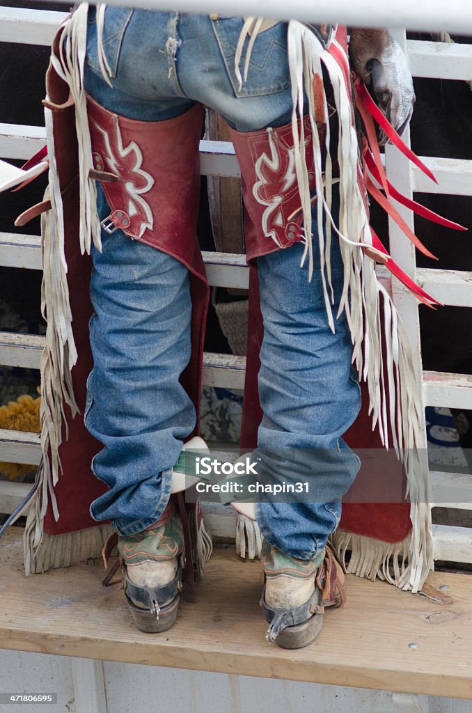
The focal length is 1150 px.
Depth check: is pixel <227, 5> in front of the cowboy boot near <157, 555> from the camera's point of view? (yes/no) Yes.
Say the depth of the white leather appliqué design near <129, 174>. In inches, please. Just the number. 68.5
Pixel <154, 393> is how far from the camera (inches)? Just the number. 71.1
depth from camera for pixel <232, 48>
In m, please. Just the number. 1.568
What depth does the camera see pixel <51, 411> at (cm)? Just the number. 202.0
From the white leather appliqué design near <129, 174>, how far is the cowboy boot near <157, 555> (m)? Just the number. 0.607
